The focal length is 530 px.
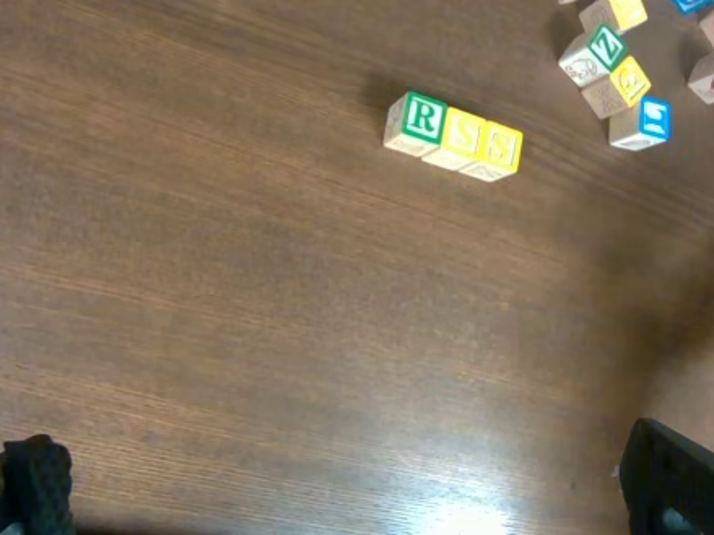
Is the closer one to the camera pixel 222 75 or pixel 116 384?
pixel 116 384

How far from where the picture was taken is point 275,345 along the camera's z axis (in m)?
0.339

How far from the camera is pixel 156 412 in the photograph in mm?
311

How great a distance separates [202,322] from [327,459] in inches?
4.82

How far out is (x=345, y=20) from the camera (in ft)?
1.217

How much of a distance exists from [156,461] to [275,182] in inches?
7.41

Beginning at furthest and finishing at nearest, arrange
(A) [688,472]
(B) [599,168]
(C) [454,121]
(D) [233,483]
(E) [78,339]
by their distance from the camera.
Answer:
(B) [599,168] → (C) [454,121] → (D) [233,483] → (E) [78,339] → (A) [688,472]

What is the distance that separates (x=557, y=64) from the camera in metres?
0.434

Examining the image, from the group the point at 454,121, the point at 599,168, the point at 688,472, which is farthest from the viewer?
the point at 599,168

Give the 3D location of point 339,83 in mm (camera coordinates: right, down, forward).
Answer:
(-13, -127, 366)

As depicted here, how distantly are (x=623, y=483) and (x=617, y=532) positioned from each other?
1.339 feet

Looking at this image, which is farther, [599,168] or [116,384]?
[599,168]

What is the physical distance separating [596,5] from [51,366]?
469 millimetres

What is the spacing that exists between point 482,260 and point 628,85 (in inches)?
7.10

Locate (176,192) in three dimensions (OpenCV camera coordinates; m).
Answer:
(-0.112, -0.046, 0.323)

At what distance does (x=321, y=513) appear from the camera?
0.343 metres

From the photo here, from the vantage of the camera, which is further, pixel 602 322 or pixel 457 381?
pixel 602 322

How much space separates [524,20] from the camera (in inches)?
16.75

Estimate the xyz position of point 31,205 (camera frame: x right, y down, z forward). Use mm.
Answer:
(-188, -36, 293)

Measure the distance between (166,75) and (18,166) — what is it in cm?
10.3

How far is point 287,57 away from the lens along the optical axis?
35.4 centimetres

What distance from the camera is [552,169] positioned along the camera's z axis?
0.425 meters

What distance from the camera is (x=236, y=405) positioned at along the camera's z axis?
328mm
